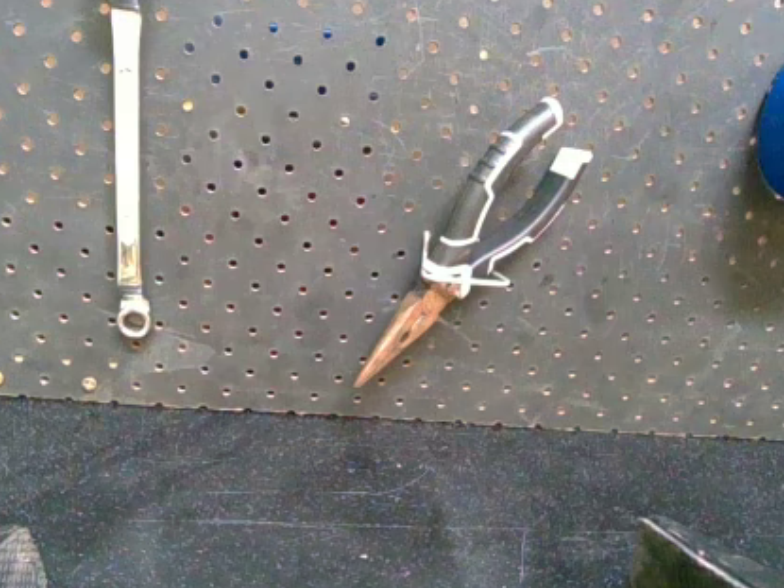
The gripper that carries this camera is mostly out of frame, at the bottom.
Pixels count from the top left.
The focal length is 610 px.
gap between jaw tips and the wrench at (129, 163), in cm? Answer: 26.2 cm
